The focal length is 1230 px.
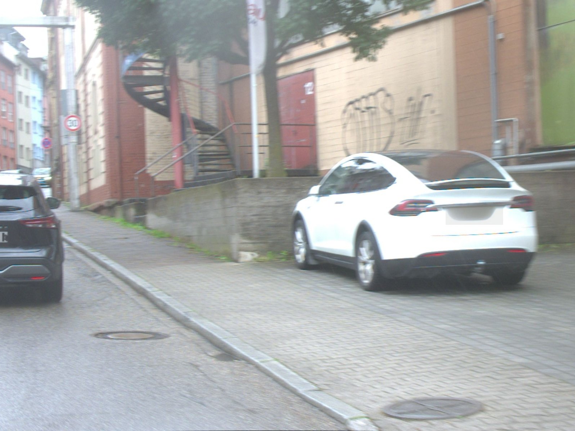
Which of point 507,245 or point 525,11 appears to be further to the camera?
point 525,11

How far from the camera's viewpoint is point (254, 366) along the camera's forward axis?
10647 mm

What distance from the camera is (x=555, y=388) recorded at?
9.14 meters

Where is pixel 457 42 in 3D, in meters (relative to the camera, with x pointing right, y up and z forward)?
(3.57, 3.62, 25.96)

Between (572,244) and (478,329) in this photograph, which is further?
(572,244)

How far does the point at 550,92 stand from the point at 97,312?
11.7 m

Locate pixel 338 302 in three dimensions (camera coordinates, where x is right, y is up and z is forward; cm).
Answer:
(62, -104, 1482)

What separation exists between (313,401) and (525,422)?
173 cm

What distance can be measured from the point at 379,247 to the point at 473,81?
11461mm

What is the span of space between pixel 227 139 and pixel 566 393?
2682 centimetres

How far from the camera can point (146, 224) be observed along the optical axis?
31482 mm

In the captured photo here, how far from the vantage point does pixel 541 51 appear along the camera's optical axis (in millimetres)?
23487

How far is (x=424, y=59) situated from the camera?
27.1 m

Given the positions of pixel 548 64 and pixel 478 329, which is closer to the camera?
pixel 478 329

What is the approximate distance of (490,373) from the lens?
977cm

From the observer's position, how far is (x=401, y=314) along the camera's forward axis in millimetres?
13513

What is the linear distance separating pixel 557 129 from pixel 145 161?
16.0 metres

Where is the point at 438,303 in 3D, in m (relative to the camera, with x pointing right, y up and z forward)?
(1.78, -1.03, 14.52)

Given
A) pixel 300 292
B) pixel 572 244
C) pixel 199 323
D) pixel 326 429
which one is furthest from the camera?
pixel 572 244

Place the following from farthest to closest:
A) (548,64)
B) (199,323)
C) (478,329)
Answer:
(548,64)
(199,323)
(478,329)

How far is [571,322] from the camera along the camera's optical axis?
12817 millimetres

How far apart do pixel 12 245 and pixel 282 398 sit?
556 centimetres

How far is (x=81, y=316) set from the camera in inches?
578
